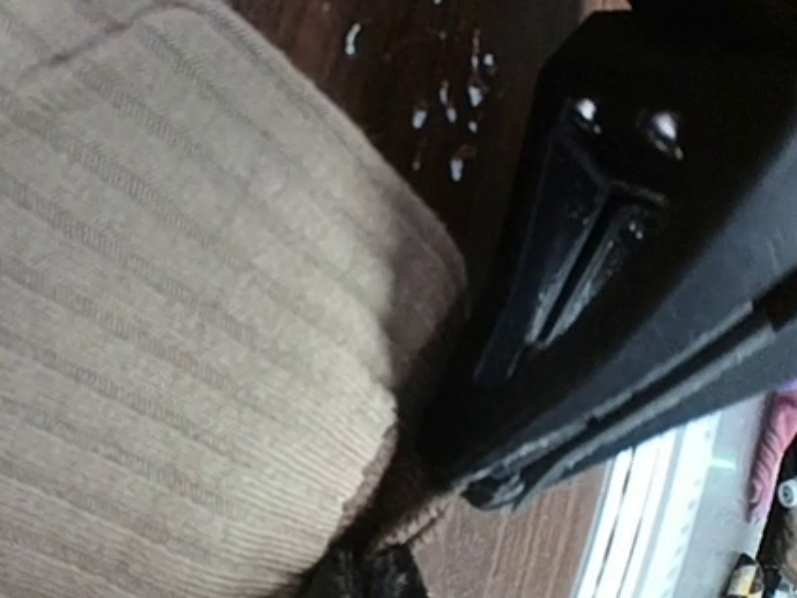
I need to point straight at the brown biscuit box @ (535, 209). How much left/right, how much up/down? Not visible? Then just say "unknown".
unknown

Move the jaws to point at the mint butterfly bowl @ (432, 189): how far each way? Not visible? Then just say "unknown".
unknown

how to center the jaws on the tan sock @ (21, 303)? left or right, up or down, how much
Not visible? Then just say "unknown".
36 mm left, 56 mm up.

